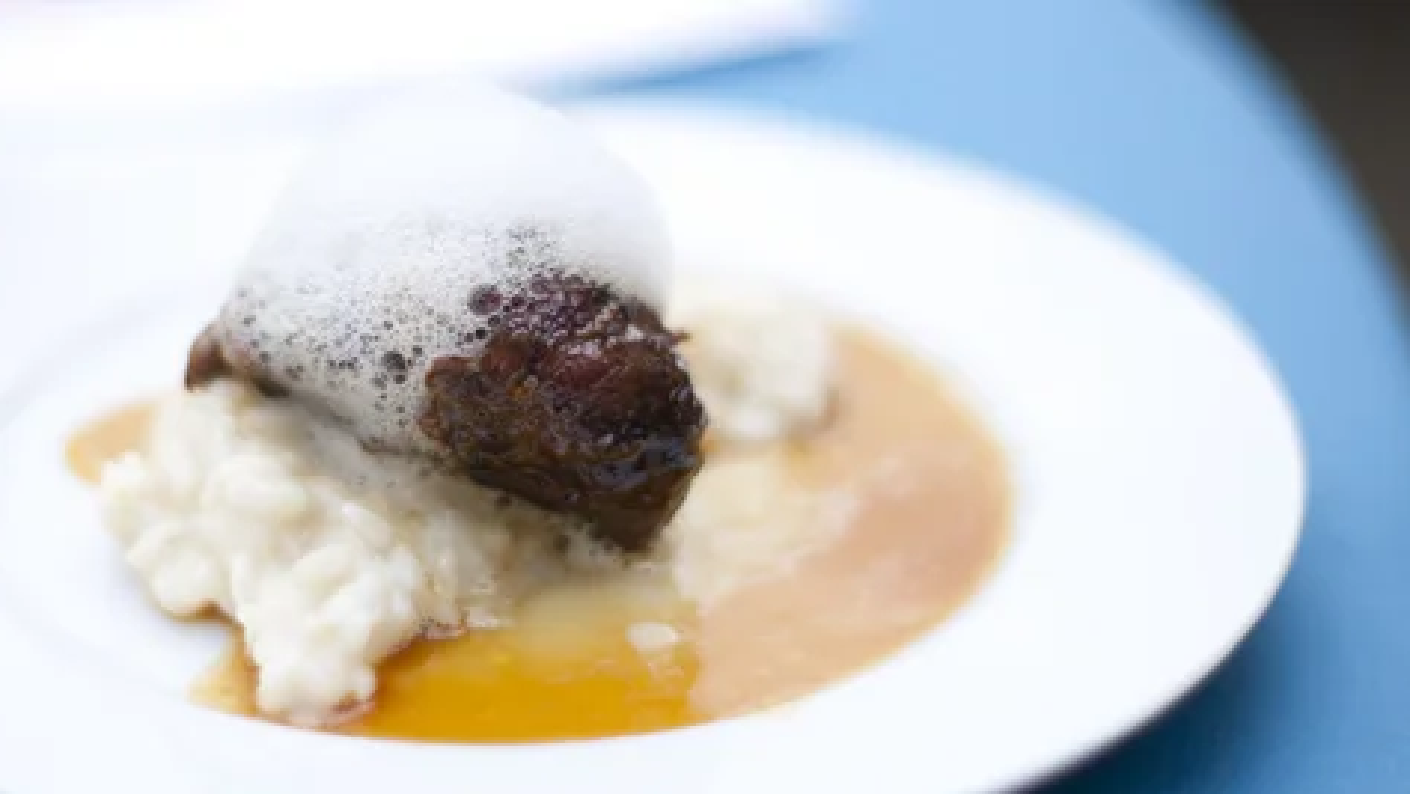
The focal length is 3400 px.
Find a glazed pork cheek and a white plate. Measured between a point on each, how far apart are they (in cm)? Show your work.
Glazed pork cheek: at (474, 307), depth ≈ 56.0 cm
White plate: at (84, 679), depth ≈ 52.3 cm
Gap in the image plane ≈ 8.4 cm
Depth gap = 56.0 - 52.3 = 3.7 cm
Total distance = √(gap in the image plane² + depth gap²) = √(8.4² + 3.7²) = 9.2 cm
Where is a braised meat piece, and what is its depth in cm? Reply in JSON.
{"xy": [572, 405], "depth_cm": 55.4}
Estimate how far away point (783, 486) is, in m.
0.607
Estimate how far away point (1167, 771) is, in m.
0.522
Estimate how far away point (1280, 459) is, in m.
0.578
